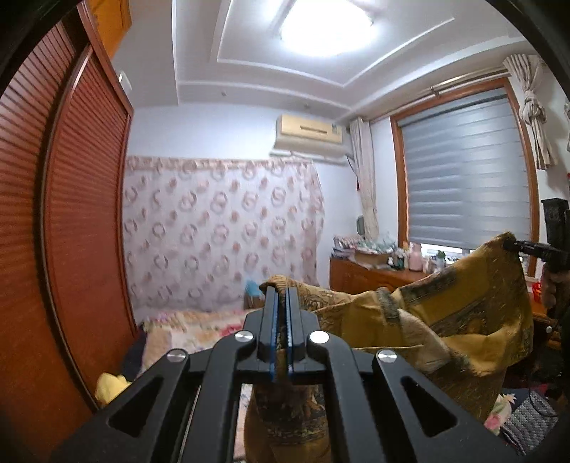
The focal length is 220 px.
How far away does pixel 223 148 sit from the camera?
82.51 inches

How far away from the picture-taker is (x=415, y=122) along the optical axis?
70.34 inches

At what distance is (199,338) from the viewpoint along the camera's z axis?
1164 mm

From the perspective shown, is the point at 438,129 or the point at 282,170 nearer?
the point at 438,129

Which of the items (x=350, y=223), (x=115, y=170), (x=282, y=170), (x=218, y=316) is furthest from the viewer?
(x=350, y=223)

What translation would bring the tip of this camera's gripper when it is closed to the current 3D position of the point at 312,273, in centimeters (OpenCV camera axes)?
(34.9, 39.6, 239.0)

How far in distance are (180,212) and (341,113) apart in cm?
219.6

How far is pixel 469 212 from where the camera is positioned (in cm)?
138.6

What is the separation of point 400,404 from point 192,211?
2.208 meters

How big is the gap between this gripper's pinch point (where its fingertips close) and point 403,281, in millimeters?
1819

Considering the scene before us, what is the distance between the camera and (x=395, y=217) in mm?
2155

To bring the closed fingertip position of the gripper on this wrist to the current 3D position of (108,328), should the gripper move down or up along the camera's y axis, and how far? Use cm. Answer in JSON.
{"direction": "down", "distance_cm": 39.0}

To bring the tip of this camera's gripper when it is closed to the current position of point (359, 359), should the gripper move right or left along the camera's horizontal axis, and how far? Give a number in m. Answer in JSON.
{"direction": "right", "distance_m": 0.028}

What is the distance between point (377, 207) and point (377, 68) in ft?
5.114

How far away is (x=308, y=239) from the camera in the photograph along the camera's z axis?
2475 millimetres

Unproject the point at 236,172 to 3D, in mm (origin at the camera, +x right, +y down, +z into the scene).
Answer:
(-482, -662, 2163)

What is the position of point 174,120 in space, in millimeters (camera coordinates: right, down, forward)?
(-1151, -1234, 1876)

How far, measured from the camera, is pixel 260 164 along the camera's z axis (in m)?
2.248

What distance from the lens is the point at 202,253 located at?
82.26 inches

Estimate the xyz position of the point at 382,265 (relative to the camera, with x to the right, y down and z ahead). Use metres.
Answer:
(0.974, 0.285, 1.982)

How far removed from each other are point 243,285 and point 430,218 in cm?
204.4

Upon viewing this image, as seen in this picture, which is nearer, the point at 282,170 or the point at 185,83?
the point at 185,83

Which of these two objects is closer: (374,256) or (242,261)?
(374,256)

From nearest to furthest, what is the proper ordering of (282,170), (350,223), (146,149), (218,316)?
(218,316), (146,149), (282,170), (350,223)

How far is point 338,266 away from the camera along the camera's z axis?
2.506m

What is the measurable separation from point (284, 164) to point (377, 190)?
1.118m

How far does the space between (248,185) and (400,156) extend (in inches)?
65.92
